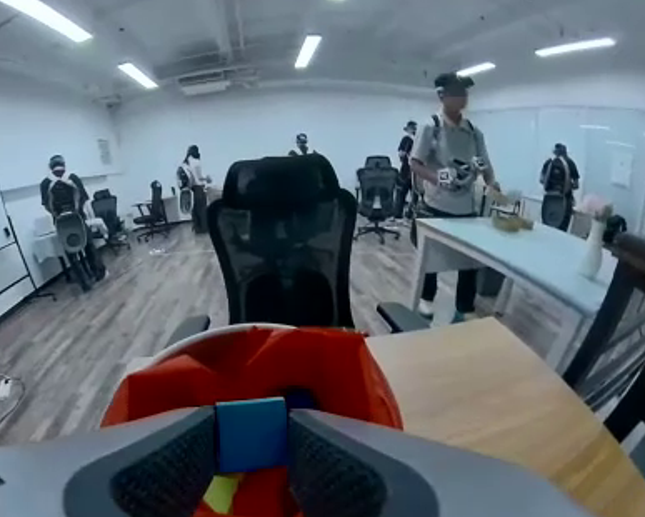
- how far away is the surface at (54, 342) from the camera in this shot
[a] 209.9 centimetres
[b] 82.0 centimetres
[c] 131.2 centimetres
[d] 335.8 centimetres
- c
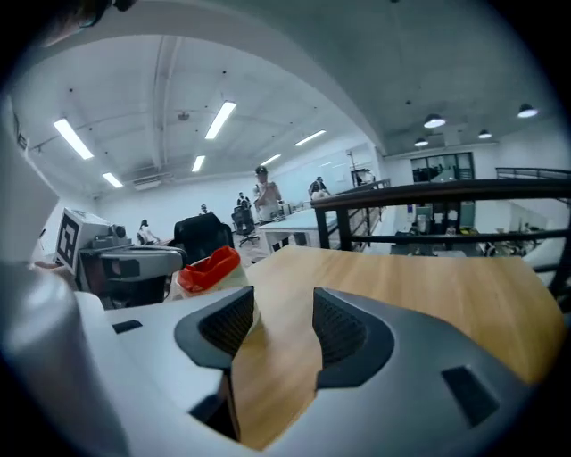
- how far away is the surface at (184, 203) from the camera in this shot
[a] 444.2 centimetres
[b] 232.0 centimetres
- a
